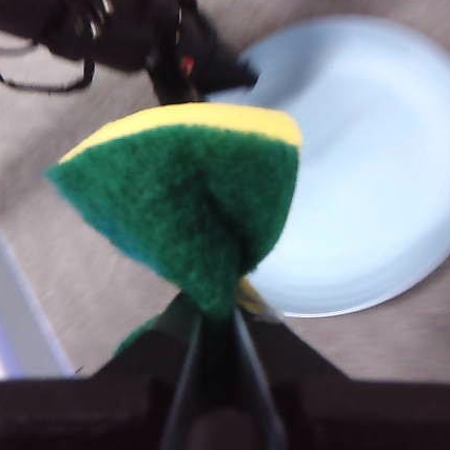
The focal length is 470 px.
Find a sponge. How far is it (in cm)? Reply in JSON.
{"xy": [186, 183], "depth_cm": 9.2}
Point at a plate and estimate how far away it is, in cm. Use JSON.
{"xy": [390, 115], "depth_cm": 32.7}
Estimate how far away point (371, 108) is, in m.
0.334
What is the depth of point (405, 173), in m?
0.311
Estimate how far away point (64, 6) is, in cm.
26.5
